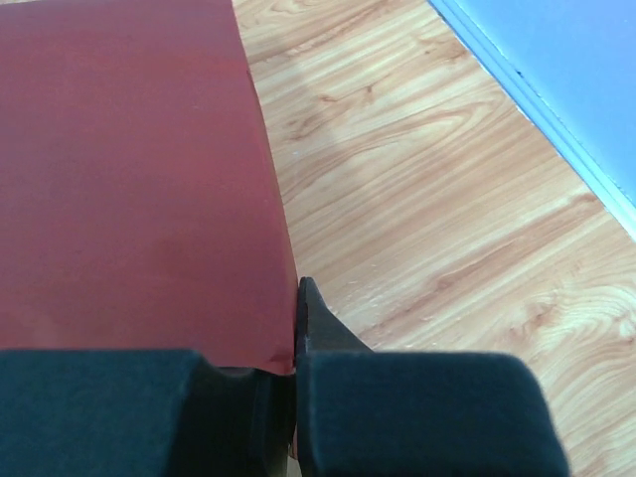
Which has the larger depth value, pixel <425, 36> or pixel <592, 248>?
pixel <425, 36>
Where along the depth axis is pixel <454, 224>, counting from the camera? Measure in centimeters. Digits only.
29.7
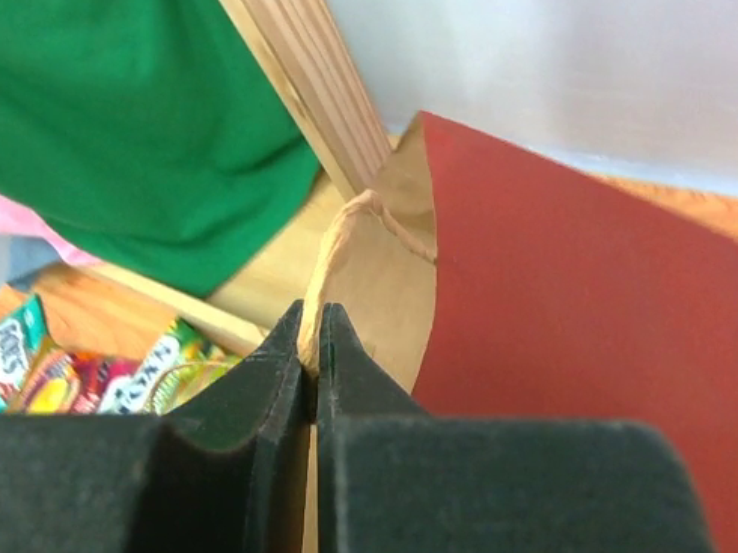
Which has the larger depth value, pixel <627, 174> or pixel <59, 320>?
pixel <59, 320>
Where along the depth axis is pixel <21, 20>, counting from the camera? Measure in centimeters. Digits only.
39.8
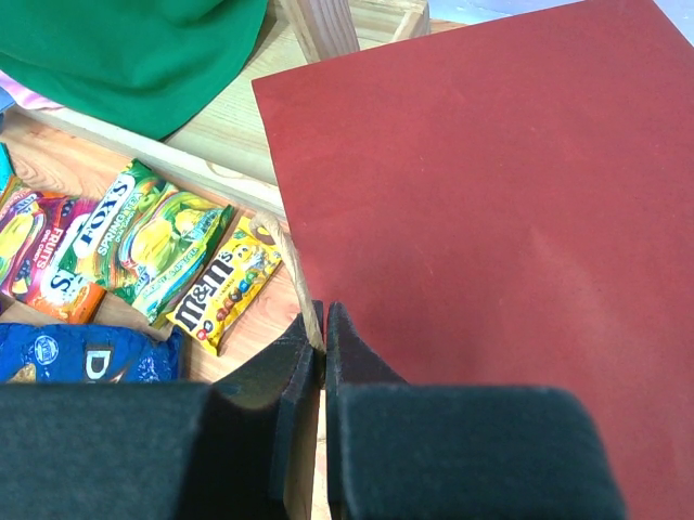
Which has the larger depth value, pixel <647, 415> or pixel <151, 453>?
pixel <647, 415>
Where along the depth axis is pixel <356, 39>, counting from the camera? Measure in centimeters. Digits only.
33.3
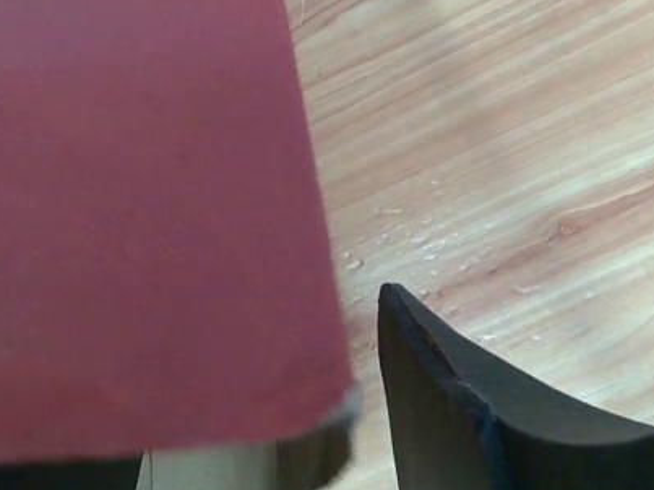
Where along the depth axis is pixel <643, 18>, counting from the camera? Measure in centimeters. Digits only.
25.8
